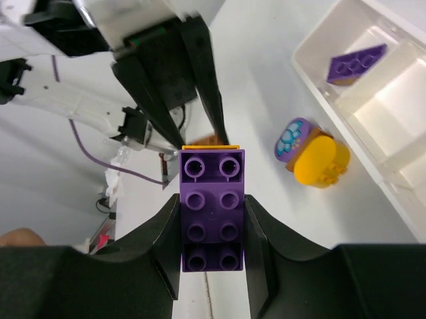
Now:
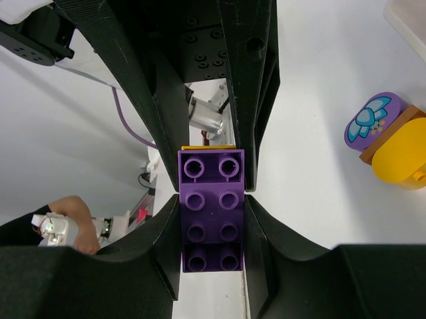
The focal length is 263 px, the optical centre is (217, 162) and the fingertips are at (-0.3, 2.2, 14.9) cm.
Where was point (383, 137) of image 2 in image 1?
[299, 150]
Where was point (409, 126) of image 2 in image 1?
[315, 142]
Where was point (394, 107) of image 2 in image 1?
[305, 128]
